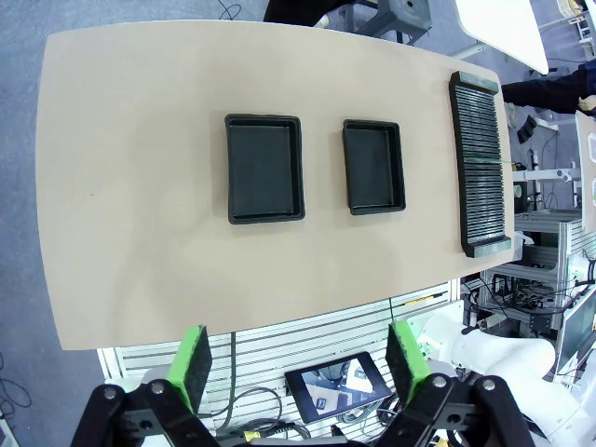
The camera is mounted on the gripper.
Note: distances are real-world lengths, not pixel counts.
Question: Please determine how far apart the spot at pixel (x=76, y=228) and the spot at pixel (x=531, y=345) are. Round it. Say it as you would aloud.
Answer: one hundred one centimetres

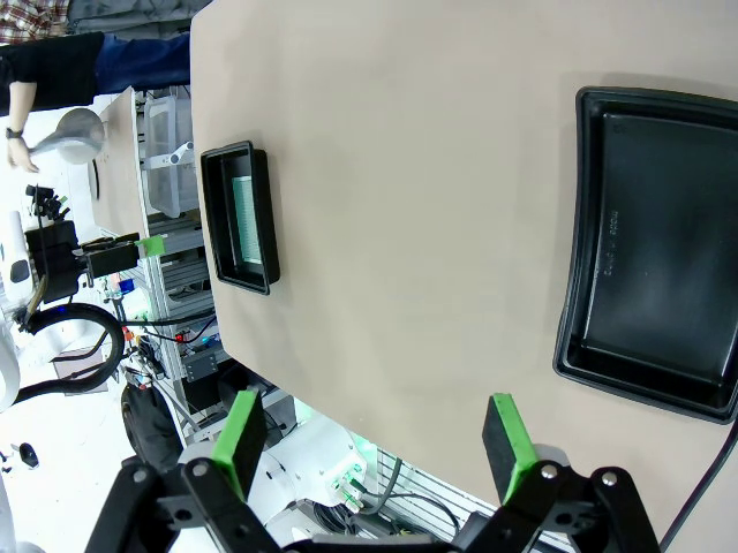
Question: Please determine how far apart the spot at pixel (x=600, y=81) and the spot at pixel (x=718, y=371) are. Round it. Say it as you would aloud.
Answer: twenty-one centimetres

